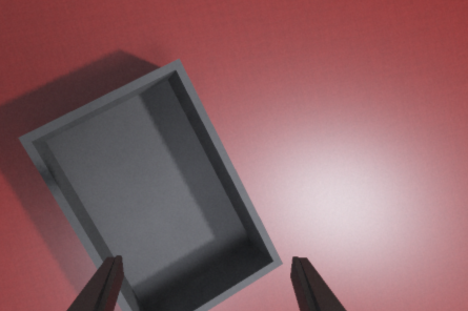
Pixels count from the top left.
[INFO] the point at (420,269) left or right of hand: right
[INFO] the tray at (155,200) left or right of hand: left
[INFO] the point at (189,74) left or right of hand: left
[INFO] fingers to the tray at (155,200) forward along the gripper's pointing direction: 139 millimetres
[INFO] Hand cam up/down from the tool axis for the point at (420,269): down
